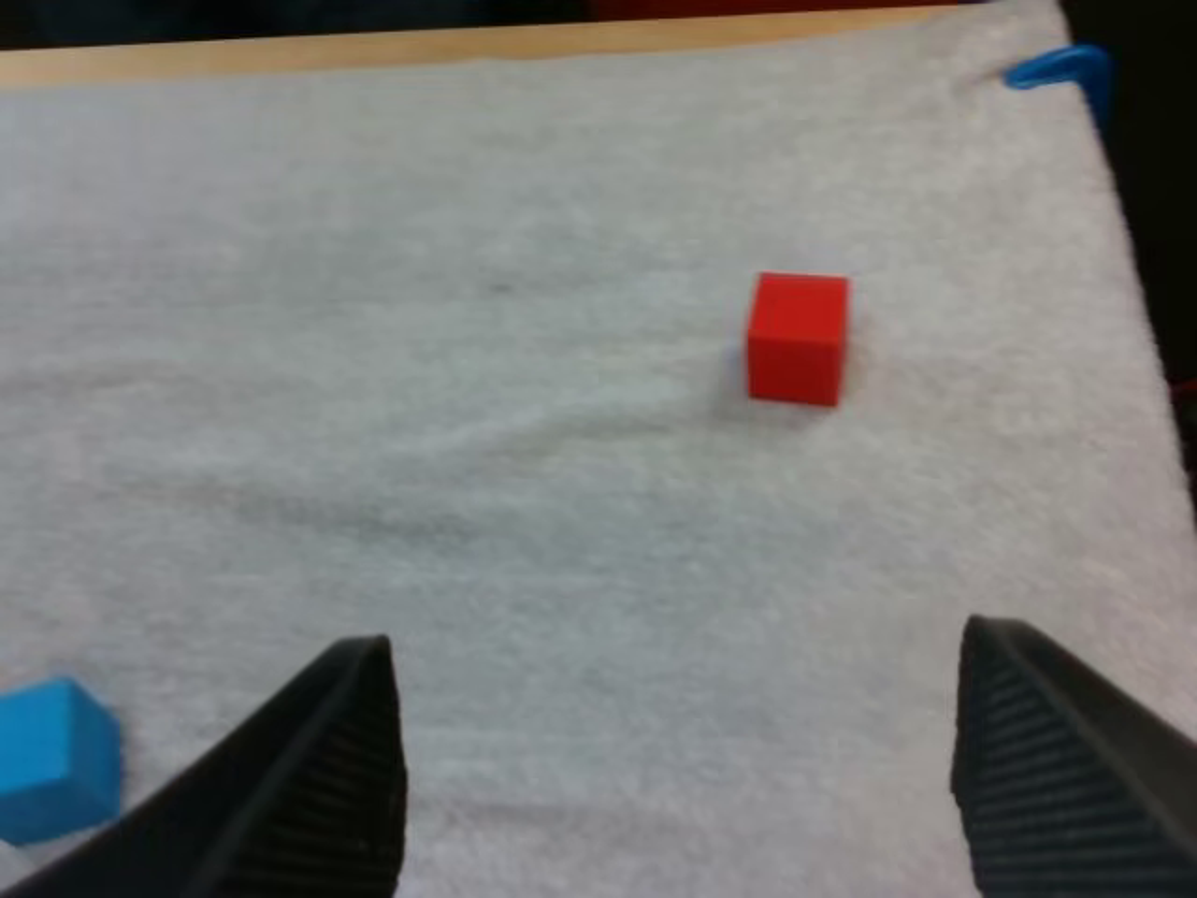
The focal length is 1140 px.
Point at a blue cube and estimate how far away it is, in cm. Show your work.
Location: (60, 739)
Edge pixels: (60, 680), (60, 835)
Span in the image = 835 - 680 = 155 px
Physical span ≈ 5.7 cm
Distance from the camera = focal length * physical span / span in the image = 1140 * 5.7 / 155 = 41.9 cm
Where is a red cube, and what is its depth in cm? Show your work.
Location: (795, 341)
Edge pixels: (790, 400), (802, 275)
Span in the image = sqrt((802 - 790)^2 + (400 - 275)^2) = 126 px
Physical span ≈ 5.4 cm
Distance from the camera = focal length * physical span / span in the image = 1140 * 5.4 / 126 = 48.9 cm
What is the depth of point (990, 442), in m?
0.479
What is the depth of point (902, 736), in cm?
40.7
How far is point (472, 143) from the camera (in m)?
0.642
